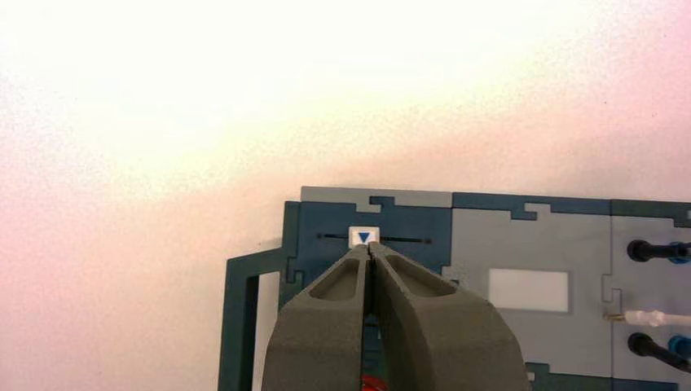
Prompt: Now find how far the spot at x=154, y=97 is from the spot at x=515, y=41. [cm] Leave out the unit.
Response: 34.4

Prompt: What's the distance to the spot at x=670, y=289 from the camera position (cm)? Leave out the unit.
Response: 21.4

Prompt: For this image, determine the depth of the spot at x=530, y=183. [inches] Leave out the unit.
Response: 12.2

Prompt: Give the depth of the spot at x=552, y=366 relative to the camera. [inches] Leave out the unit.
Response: 8.4

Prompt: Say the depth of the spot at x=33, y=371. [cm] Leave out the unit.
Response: 31.8

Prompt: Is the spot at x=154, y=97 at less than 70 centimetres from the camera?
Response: Yes

